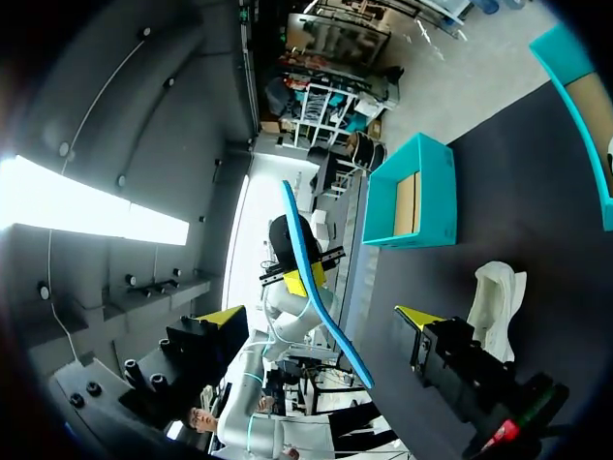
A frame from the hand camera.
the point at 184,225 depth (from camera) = 2197 mm
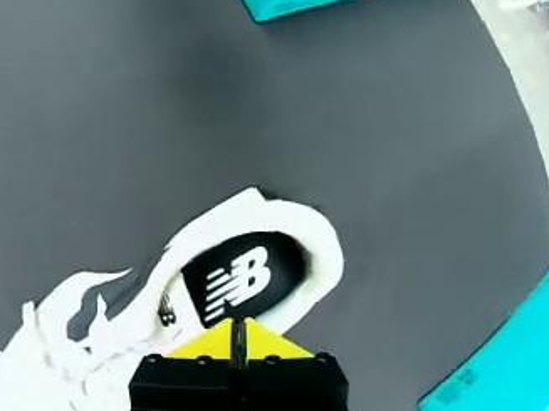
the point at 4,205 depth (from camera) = 227 mm
